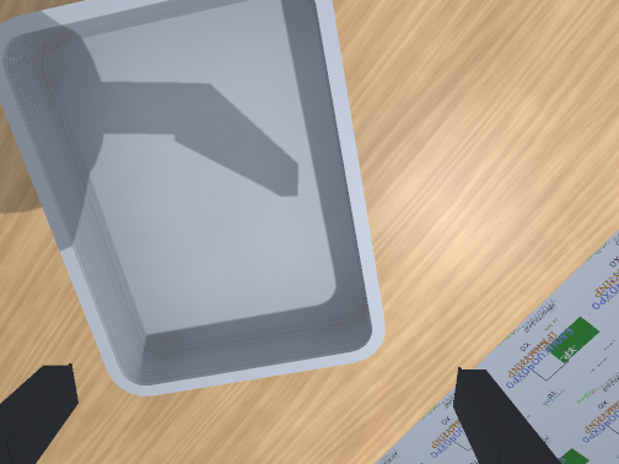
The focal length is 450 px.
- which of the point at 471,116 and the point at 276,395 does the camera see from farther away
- The point at 276,395
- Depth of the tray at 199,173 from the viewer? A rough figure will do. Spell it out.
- Twenty-two centimetres
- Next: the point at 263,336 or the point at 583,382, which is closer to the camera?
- The point at 263,336
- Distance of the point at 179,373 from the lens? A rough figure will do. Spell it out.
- Twenty-three centimetres
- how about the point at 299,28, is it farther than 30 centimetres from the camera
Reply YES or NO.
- NO
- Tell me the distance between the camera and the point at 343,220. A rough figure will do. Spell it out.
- Twenty-three centimetres
